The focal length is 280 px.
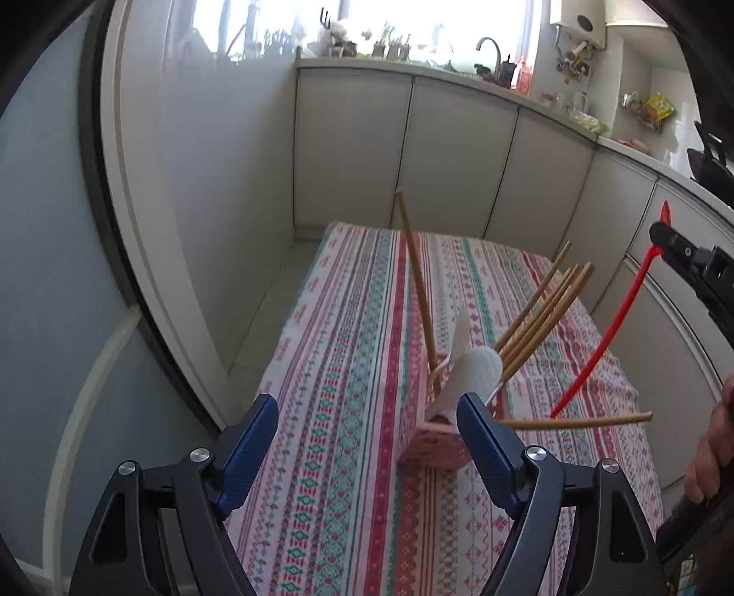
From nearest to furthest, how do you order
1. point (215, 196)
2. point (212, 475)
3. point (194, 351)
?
1. point (212, 475)
2. point (194, 351)
3. point (215, 196)

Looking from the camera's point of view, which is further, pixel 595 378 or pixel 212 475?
pixel 595 378

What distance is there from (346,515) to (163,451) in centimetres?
22.9

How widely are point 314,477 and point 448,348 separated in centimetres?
24.8

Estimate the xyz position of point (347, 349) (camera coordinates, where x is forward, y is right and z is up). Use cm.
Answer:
(36.2, -2.8, -3.5)

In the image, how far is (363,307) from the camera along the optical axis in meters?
0.423

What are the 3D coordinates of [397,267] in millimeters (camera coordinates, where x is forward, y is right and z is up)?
(515, 53, 102)

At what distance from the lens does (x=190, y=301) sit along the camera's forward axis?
0.283m

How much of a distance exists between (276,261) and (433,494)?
929 millimetres

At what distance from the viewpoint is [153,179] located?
6.79 inches

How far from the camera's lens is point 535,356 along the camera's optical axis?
1.295 ft

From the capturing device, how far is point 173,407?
276 mm

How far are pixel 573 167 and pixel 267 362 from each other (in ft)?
4.476

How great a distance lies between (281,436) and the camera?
26.0 cm

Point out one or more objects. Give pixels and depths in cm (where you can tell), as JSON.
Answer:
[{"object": "patterned tablecloth", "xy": [349, 367], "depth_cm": 33.5}, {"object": "red spoon", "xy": [610, 330]}, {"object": "white spoon", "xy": [468, 372], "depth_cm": 20.4}, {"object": "pink utensil holder", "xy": [434, 447], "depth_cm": 21.6}]

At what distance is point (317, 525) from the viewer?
0.665ft

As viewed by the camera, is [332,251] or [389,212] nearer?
[332,251]

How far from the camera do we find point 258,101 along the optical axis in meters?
0.518
